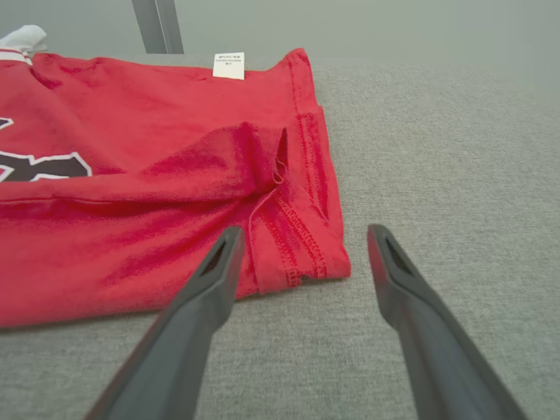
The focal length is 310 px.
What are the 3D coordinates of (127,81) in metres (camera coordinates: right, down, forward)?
(-0.118, -0.100, 0.244)

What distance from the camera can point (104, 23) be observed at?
0.596m

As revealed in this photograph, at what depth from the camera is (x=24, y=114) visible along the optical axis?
20.9cm

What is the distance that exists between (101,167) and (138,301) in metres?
0.087

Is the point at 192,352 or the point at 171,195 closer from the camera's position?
the point at 192,352

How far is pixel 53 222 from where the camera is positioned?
0.147 m

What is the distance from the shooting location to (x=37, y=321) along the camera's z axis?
12.7 centimetres

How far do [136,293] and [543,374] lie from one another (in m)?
0.171

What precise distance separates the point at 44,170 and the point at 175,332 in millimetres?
158

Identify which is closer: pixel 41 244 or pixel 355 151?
pixel 41 244

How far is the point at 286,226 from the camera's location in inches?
6.01

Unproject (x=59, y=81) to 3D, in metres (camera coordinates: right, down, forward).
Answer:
(-0.166, -0.097, 0.237)

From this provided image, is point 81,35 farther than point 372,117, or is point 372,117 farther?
point 81,35

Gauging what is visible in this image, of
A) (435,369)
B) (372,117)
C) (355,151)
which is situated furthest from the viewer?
(372,117)

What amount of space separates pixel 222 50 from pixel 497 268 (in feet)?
2.066

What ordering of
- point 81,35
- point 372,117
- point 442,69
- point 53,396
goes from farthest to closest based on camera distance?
point 81,35, point 442,69, point 372,117, point 53,396

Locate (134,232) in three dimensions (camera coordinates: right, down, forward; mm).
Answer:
(-67, 10, 146)

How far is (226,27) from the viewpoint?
595mm

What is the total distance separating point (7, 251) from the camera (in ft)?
0.458

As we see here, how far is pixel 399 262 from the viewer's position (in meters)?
0.092

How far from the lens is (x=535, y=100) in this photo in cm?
29.8

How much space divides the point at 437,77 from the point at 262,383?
33.8 centimetres

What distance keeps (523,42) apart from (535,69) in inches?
3.17
